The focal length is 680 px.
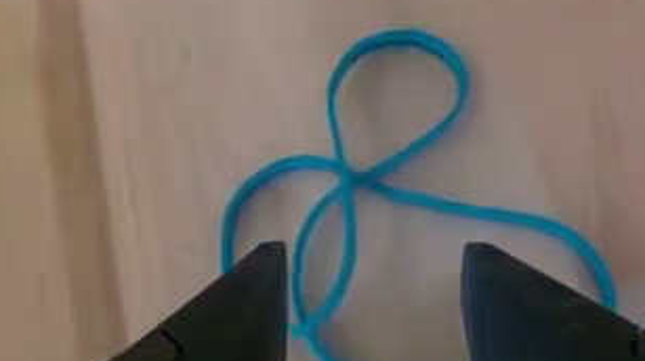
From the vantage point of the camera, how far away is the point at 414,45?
0.471 ft

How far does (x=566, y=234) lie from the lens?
0.13 meters

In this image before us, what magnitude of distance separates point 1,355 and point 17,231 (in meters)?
0.03

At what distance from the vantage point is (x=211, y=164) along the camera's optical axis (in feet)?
0.47

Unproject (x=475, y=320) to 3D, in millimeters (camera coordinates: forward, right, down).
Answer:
(98, 22, 20)

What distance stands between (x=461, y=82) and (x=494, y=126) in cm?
1.1

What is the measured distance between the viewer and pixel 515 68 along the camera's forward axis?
0.461 ft

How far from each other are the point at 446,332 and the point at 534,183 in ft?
0.11

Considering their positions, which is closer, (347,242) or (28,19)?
(347,242)

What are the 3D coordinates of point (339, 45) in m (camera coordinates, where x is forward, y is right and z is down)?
(0.146, 0.004, -0.029)

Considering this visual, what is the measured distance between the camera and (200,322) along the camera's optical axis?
7.7cm

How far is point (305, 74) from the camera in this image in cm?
14.5

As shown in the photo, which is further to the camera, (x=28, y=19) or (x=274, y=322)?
(x=28, y=19)

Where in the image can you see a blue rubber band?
(372, 219)

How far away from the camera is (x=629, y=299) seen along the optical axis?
0.419 feet

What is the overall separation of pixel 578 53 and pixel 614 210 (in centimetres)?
3.3

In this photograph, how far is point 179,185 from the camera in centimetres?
14.2

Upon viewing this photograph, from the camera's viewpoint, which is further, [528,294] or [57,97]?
[57,97]
